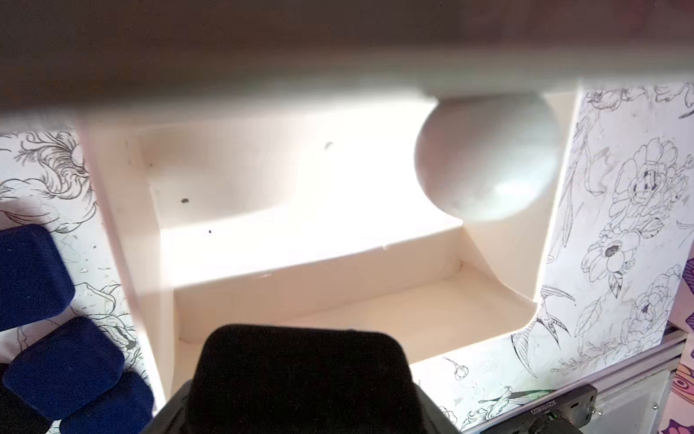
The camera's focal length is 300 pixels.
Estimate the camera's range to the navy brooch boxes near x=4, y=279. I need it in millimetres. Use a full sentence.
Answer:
The depth of the navy brooch boxes near x=4, y=279 is 155 mm.
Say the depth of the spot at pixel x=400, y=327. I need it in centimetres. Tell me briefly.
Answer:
The spot at pixel x=400, y=327 sits 19.1 cm from the camera.
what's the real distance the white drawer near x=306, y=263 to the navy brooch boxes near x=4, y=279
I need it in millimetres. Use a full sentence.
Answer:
The Euclidean distance from the white drawer near x=306, y=263 to the navy brooch boxes near x=4, y=279 measures 190 mm.
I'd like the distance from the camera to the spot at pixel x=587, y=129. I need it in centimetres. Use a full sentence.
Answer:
Along the camera's viewing axis, the spot at pixel x=587, y=129 is 36.1 cm out.
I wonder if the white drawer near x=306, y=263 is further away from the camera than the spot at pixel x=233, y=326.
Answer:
Yes.
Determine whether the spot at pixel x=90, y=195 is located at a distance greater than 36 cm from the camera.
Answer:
No.
